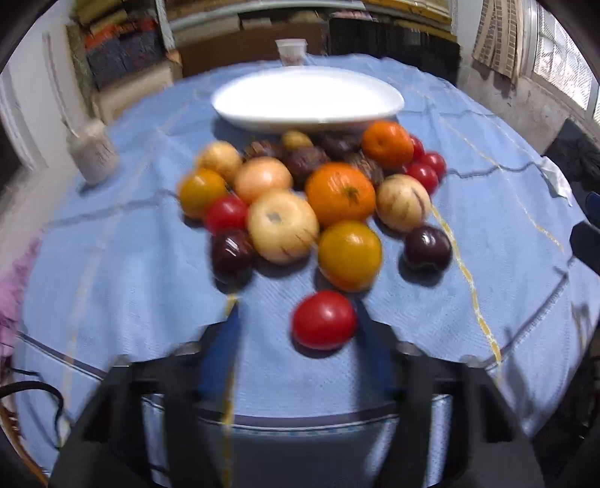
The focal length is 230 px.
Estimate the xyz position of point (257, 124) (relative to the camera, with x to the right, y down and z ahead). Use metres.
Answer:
(-0.039, -0.120, 0.200)

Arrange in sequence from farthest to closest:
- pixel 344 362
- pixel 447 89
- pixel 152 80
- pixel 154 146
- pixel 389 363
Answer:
pixel 152 80 → pixel 447 89 → pixel 154 146 → pixel 344 362 → pixel 389 363

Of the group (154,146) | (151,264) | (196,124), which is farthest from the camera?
(196,124)

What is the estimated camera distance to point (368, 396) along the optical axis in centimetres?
9.5

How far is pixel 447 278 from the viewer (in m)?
0.129

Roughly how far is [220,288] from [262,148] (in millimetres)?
129

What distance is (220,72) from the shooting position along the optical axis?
0.506 meters

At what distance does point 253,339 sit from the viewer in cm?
11.9

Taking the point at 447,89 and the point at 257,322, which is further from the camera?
the point at 447,89

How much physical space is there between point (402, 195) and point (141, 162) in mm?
310

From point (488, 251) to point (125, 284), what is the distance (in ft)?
0.939

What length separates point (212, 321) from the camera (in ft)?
0.410

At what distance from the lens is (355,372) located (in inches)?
4.08

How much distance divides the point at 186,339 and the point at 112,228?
0.512 feet

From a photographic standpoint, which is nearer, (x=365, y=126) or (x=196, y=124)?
(x=365, y=126)

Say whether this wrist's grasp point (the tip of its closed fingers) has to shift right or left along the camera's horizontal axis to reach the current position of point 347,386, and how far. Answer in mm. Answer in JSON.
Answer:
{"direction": "right", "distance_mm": 26}

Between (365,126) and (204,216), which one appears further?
(365,126)

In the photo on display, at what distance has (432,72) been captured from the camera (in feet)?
3.350

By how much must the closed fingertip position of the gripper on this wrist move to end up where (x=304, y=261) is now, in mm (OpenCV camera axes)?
(5, -26, 16)

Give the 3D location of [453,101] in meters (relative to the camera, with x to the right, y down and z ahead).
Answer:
(0.335, -0.312, 0.330)

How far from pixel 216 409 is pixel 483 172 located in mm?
334

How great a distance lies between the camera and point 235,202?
149 millimetres

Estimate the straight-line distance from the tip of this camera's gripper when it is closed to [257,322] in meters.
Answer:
0.024

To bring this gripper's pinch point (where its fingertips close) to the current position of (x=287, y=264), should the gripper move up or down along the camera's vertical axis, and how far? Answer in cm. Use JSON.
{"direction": "up", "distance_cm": 2.4}

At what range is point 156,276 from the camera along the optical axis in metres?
0.144

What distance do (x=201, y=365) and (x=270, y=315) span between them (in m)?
0.060

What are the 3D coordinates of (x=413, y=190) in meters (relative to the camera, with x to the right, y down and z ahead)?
(0.078, -0.038, 0.137)
